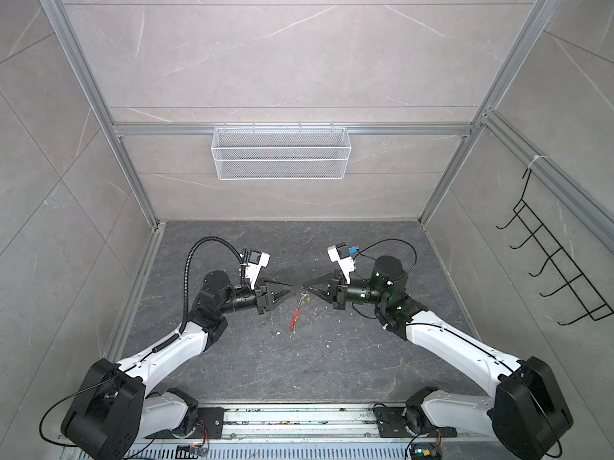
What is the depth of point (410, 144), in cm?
99.7
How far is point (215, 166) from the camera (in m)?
0.92
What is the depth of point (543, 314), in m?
0.73
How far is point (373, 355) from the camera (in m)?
0.87
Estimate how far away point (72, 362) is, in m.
0.44
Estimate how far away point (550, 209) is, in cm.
70.9
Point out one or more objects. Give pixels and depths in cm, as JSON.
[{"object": "black wire hook rack", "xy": [576, 280], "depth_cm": 63.9}, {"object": "white wire mesh basket", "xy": [265, 160], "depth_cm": 94.8}]
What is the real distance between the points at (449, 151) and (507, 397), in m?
0.86
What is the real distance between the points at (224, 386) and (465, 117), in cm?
112.6
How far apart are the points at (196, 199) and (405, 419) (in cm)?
102.7
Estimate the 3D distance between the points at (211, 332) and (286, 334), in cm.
35.5
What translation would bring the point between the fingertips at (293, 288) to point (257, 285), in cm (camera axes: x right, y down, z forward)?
-8.7, -1.4, -4.6
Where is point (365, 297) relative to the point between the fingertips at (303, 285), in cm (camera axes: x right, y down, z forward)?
14.3, 2.5, -3.0
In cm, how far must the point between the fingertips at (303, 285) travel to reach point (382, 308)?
18.8
